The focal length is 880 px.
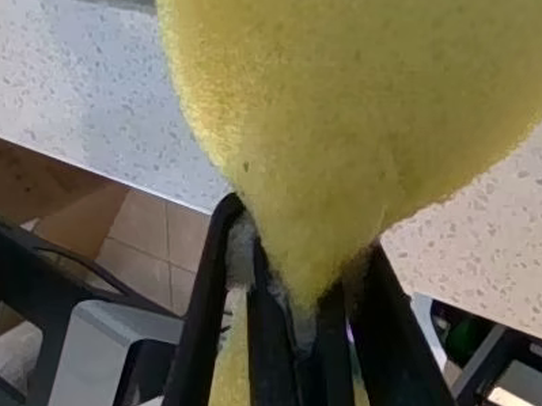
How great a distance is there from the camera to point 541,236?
0.34 metres

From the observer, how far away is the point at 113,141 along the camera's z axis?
0.47 meters

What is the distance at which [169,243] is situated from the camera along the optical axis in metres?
1.81

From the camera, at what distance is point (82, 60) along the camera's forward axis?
463 millimetres

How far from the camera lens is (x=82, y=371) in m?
0.56

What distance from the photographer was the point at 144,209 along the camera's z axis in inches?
71.45

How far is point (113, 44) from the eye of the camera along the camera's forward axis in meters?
0.44

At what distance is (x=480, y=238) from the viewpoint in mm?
357

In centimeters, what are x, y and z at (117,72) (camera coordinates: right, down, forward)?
(-8.0, -6.6, 44.9)

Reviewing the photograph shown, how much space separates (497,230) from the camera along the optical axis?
35.1 cm
